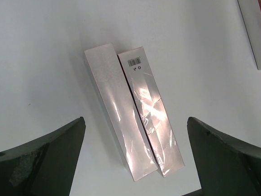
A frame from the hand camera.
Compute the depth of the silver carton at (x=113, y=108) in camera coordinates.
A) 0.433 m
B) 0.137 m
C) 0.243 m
C

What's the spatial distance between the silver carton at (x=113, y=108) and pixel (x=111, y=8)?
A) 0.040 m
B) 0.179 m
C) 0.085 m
B

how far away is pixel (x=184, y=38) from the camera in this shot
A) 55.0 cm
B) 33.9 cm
B

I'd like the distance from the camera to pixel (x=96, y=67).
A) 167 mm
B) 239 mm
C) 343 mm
B

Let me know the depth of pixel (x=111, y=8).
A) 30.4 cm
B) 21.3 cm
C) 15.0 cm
A

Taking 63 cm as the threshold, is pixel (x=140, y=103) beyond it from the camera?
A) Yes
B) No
B

